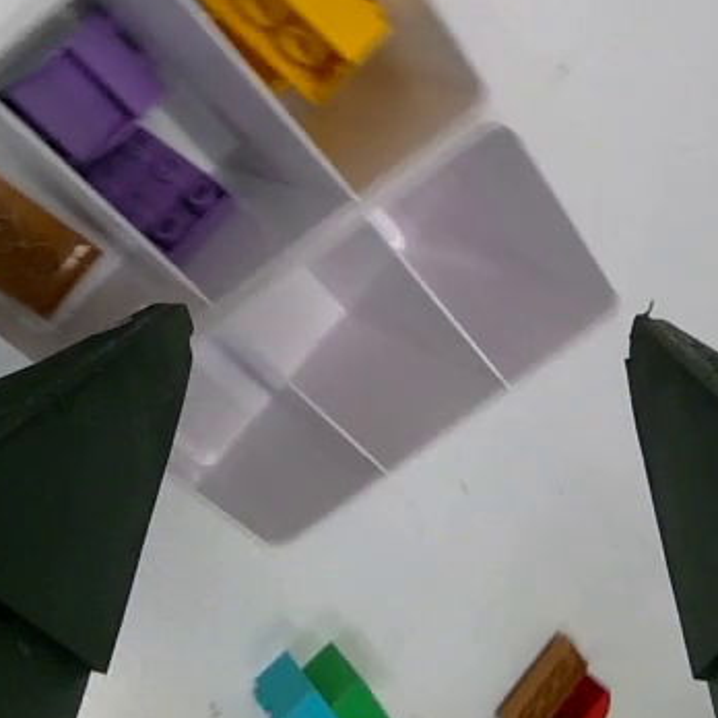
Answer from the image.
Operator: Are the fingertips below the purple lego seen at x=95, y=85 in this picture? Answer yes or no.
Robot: yes
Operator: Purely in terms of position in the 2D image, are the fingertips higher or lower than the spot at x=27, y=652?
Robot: higher
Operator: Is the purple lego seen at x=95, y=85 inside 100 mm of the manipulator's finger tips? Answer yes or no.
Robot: no
